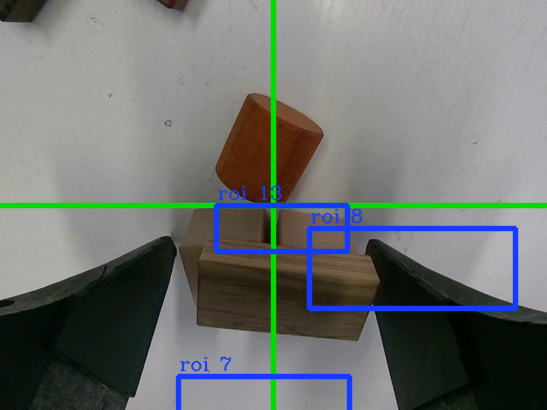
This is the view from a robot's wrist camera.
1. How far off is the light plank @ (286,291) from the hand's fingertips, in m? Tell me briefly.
About 0.040 m.
